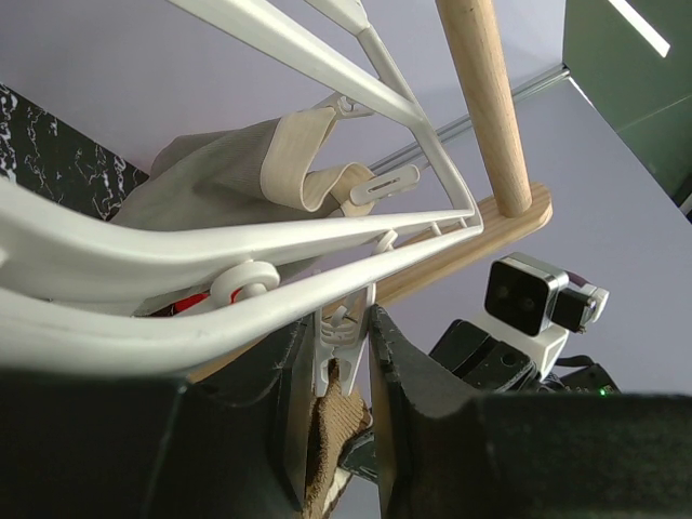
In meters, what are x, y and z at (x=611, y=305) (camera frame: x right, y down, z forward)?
(0.532, 0.085, 0.843)

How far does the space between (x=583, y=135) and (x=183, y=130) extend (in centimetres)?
88.1

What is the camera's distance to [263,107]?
841 millimetres

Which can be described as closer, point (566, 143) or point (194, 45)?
point (194, 45)

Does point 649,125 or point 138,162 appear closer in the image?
point 138,162

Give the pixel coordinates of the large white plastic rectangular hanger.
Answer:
(303, 54)

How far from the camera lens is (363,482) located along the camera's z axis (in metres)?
0.917

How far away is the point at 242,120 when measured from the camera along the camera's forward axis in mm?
853

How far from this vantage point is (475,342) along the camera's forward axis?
25.1 centimetres

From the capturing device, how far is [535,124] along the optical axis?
1.012m

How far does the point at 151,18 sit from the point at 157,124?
0.211 metres

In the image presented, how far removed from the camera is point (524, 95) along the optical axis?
1037mm

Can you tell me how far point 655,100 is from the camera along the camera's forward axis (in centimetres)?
230.2

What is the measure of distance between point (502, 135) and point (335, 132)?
0.731 m

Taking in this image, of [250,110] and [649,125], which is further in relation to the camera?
[649,125]

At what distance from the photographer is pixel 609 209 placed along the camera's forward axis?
898mm

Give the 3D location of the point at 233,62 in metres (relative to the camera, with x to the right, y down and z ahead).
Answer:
(-0.201, -0.353, 0.734)

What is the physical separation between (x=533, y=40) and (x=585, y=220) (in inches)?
16.35
